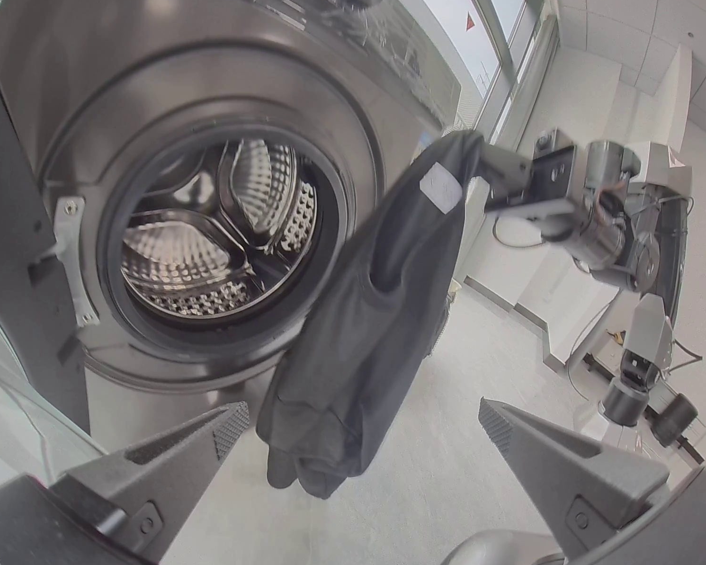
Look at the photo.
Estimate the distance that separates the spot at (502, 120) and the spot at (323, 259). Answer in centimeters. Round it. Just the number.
228
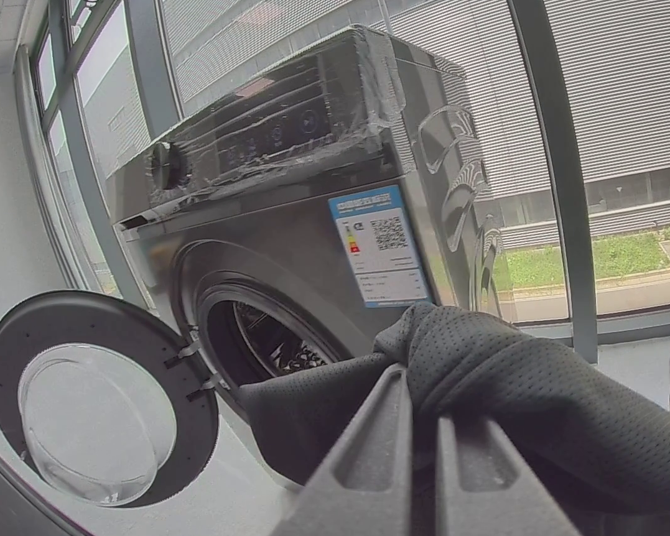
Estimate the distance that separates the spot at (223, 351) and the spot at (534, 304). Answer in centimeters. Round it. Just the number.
86
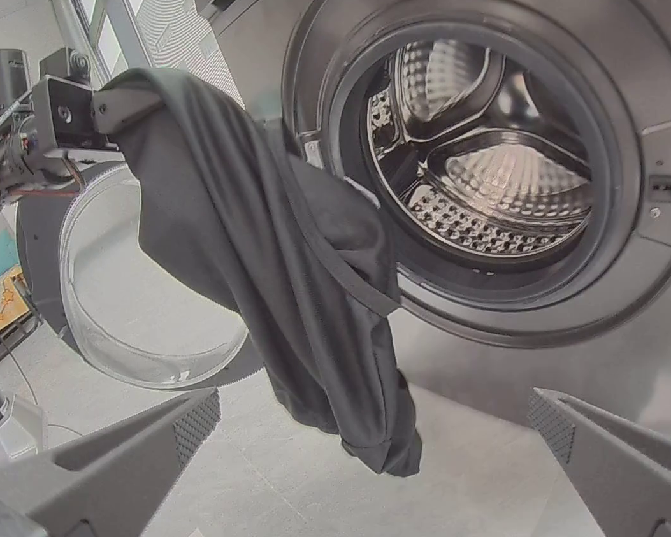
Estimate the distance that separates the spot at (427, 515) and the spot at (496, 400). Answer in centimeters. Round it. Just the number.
22
